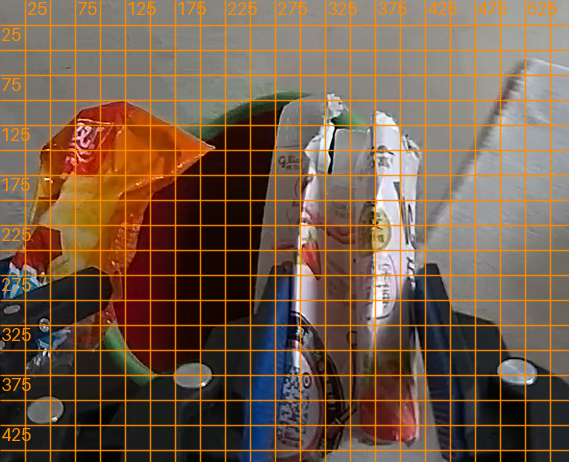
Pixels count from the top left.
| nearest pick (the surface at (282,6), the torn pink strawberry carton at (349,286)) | The torn pink strawberry carton at (349,286). |
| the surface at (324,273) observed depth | 119 mm. |
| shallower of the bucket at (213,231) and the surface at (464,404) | The surface at (464,404). |
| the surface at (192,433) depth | 74 mm. |
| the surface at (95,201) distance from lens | 208 mm. |
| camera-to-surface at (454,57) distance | 464 mm. |
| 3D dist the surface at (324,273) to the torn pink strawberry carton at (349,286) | 7 mm. |
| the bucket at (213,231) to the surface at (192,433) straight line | 419 mm. |
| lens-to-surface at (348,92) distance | 463 mm. |
